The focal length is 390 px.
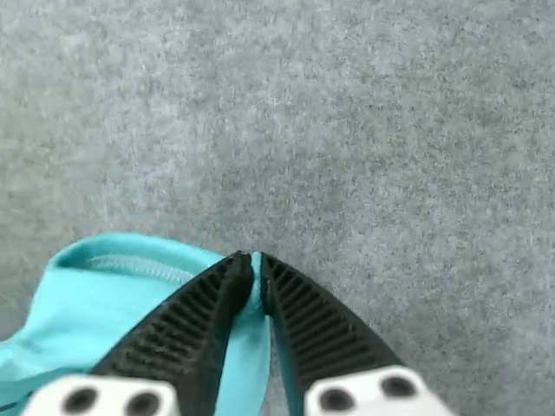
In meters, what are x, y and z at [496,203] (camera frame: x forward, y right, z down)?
(0.237, 0.134, 0.001)

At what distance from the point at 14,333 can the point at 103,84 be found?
0.160m

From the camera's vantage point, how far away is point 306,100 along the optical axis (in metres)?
0.240

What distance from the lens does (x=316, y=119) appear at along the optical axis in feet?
0.787

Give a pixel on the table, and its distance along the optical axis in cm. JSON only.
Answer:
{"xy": [347, 113], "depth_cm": 24.0}

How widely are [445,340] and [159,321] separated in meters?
0.196

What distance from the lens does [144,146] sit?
0.790ft

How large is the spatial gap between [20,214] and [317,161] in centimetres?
18.4

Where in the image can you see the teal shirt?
(113, 295)

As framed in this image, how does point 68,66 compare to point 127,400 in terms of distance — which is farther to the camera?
point 68,66

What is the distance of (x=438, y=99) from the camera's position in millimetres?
239

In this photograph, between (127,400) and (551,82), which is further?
(551,82)

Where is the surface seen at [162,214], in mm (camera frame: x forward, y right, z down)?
(239, -67, 8)

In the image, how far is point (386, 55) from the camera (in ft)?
0.788

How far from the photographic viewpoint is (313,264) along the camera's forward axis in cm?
23.7

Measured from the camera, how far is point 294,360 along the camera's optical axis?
0.291 ft

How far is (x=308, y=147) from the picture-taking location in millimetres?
240

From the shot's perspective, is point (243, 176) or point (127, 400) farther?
point (243, 176)

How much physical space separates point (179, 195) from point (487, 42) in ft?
0.685
